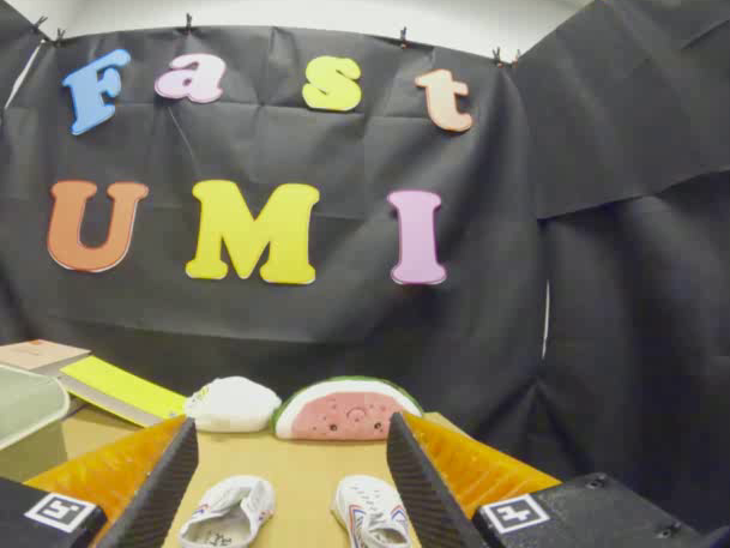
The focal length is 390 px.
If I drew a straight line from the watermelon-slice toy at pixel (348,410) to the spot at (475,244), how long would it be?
around 705 mm
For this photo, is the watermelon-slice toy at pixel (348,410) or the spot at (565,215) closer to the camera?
the watermelon-slice toy at pixel (348,410)
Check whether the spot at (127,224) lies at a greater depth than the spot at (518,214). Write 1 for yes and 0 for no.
0
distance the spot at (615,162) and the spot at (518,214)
around 386 mm
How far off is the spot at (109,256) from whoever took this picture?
around 900 mm
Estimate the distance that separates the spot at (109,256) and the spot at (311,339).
around 624 mm
